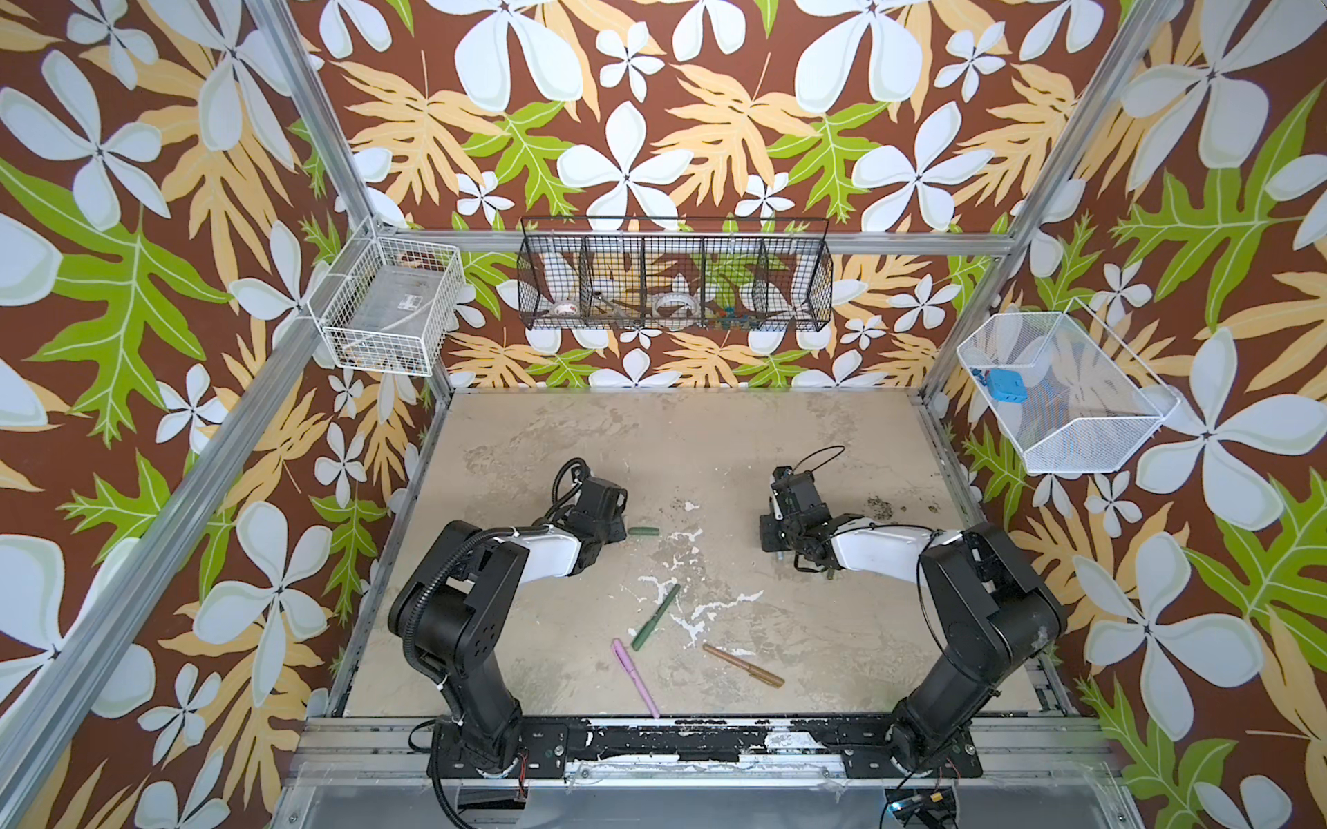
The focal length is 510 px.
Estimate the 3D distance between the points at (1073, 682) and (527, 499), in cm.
101.4
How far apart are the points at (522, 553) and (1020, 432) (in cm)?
93.4
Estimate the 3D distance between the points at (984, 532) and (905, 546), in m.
0.080
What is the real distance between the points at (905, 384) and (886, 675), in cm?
72.6
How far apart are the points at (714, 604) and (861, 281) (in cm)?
70.6
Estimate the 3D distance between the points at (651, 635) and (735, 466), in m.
0.399
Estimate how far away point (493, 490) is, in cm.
105.1
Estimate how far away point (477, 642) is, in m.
0.483
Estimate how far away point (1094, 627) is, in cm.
78.6
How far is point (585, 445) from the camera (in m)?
1.117
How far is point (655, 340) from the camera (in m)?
1.154
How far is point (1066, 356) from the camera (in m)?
0.840
